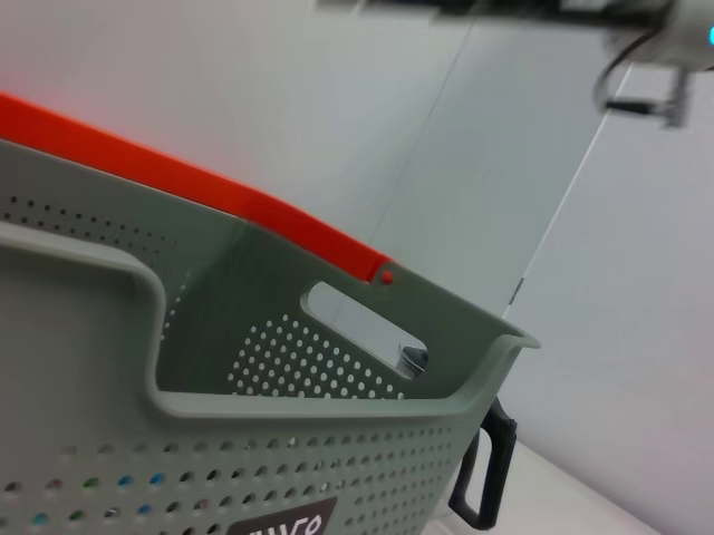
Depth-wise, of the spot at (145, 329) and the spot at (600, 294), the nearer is the spot at (145, 329).
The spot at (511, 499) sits 70 centimeters from the camera.
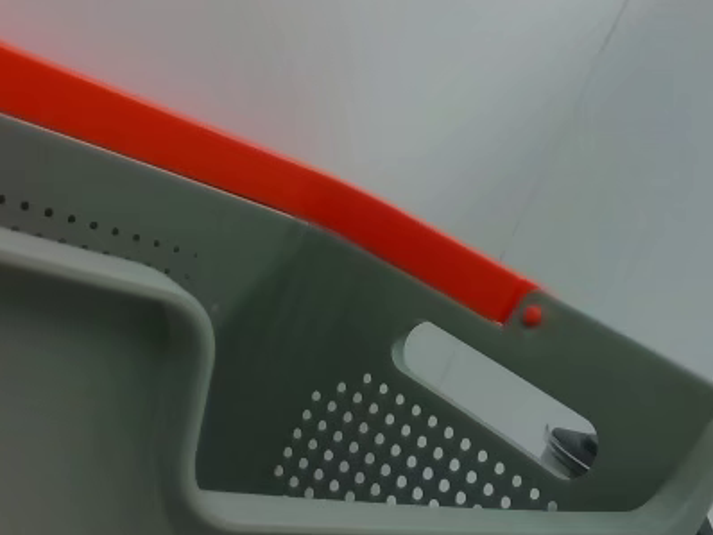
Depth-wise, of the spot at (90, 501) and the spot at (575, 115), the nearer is the spot at (90, 501).
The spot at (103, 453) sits 17 centimeters from the camera.
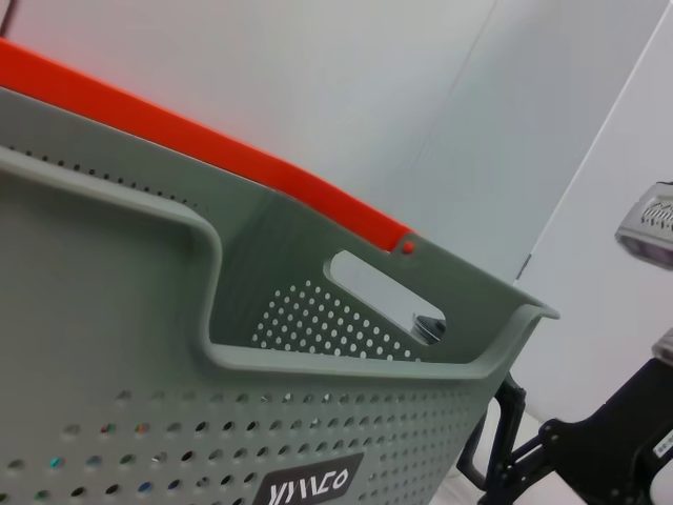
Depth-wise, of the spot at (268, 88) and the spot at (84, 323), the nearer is the spot at (84, 323).
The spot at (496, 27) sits 64 centimeters from the camera.
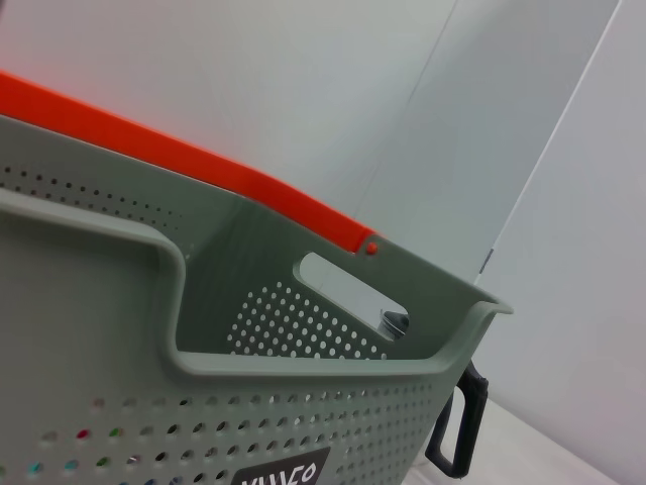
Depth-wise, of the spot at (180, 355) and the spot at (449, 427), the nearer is the spot at (180, 355).
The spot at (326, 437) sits 26 centimeters from the camera.
